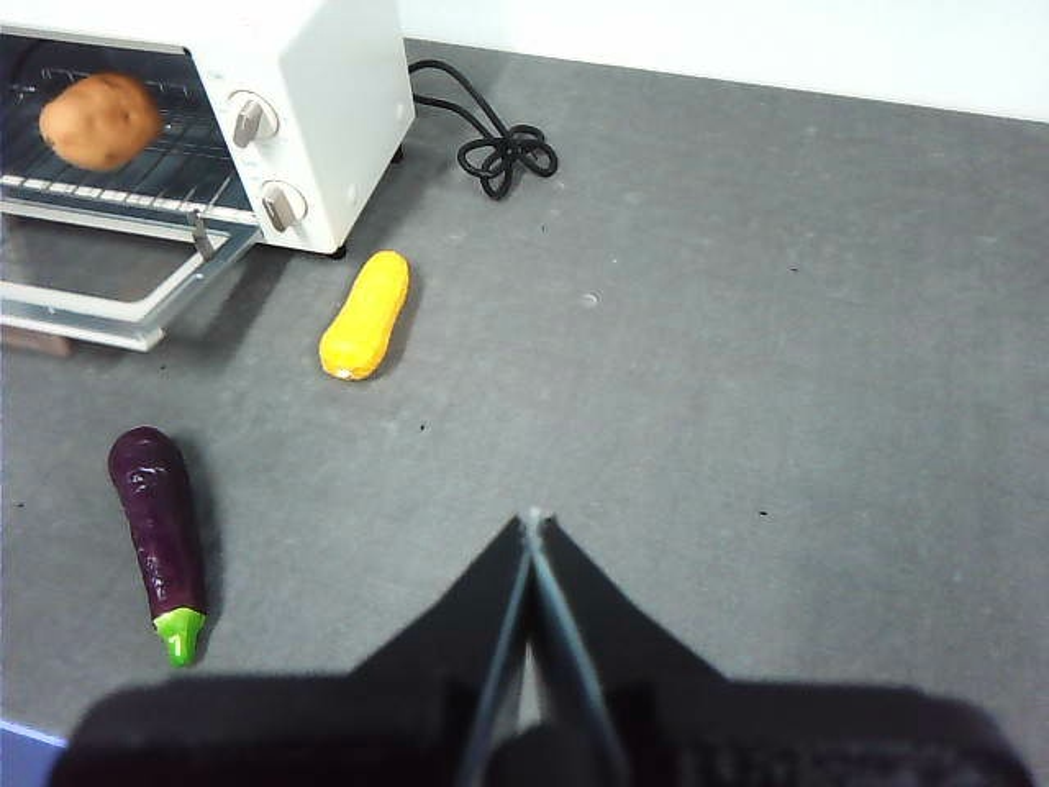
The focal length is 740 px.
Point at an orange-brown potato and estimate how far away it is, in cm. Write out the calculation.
Location: (100, 120)
Opposite edges: (58, 157), (143, 87)
Size in the image = √((143 - 58)² + (157 - 87)²) = 110 px
Real size ≈ 8.5 cm
Distance from the camera = focal length · real size / size in the image = 740 · 8.5 / 110 = 57.2 cm
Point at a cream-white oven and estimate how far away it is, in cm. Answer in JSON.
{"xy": [336, 84], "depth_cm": 55.7}
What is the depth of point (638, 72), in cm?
81.7
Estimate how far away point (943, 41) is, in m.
0.715
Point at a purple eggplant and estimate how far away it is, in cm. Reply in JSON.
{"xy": [156, 518], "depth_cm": 46.3}
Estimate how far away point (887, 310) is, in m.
0.603
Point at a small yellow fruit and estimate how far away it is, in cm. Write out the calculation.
Location: (366, 310)
Opposite edges: (343, 301), (393, 330)
Size in the image = √((393 - 343)² + (330 - 301)²) = 58 px
Real size ≈ 4.4 cm
Distance from the camera = focal length · real size / size in the image = 740 · 4.4 / 58 = 56.1 cm
